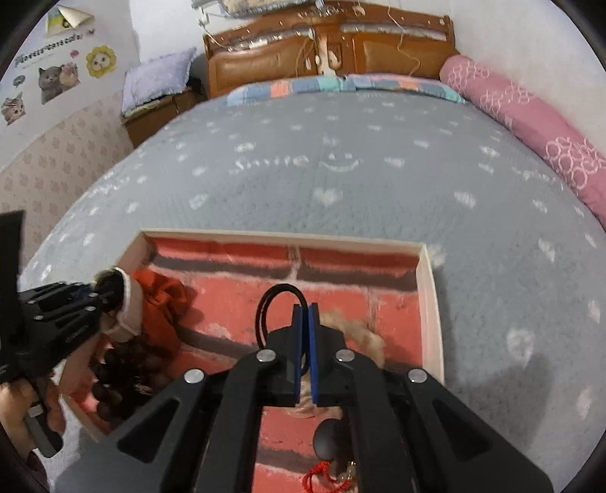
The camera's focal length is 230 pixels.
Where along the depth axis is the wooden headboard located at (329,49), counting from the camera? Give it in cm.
About 107.7 cm
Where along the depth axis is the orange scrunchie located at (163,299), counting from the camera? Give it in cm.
About 17.8 cm
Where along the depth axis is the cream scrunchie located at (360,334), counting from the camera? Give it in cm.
About 14.3 cm
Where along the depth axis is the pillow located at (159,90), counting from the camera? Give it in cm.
About 110.9 cm
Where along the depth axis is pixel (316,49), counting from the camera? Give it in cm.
About 108.4 cm
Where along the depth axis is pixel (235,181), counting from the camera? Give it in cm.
About 37.3 cm
